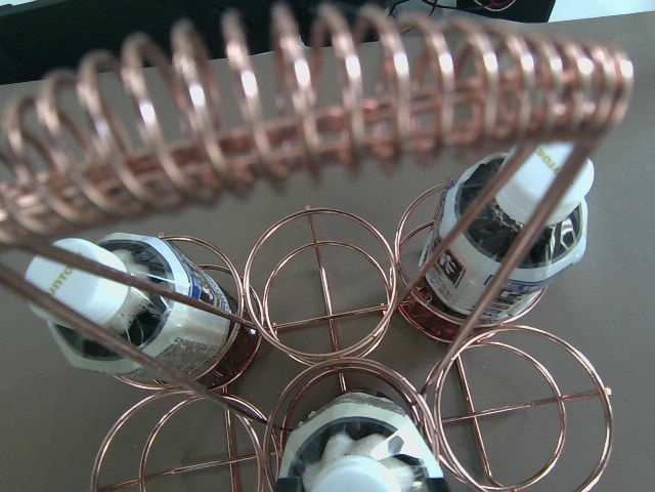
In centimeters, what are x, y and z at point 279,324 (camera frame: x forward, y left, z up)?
(37.4, 3.8, -5.9)

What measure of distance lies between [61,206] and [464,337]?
0.148 meters

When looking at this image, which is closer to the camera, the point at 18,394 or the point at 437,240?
the point at 437,240

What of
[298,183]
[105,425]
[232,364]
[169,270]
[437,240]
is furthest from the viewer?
[298,183]

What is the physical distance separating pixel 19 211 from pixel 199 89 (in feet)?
0.095

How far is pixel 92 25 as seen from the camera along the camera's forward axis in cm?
43.6

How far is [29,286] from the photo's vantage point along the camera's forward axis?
0.088 m

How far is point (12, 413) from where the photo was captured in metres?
0.359

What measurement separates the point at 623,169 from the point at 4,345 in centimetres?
52.8

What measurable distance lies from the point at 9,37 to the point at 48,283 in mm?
379

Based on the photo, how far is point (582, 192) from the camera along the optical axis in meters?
0.168

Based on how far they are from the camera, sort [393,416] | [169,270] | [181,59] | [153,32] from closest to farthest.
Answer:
[181,59] → [393,416] → [169,270] → [153,32]

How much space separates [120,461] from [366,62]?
0.396 meters

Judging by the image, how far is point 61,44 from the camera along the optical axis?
17.54 inches

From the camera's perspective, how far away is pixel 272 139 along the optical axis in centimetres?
6.2

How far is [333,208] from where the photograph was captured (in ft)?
1.330

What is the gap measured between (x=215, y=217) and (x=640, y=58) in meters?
0.414

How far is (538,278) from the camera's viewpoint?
201mm

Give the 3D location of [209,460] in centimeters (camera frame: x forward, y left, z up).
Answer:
(34.1, 8.5, -15.2)

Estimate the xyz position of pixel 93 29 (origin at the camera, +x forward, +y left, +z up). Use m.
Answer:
(0.440, 0.218, 0.204)

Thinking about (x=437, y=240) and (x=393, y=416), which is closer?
(x=393, y=416)

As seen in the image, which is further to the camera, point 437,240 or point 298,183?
point 298,183

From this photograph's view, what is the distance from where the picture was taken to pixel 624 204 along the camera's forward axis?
1.282ft
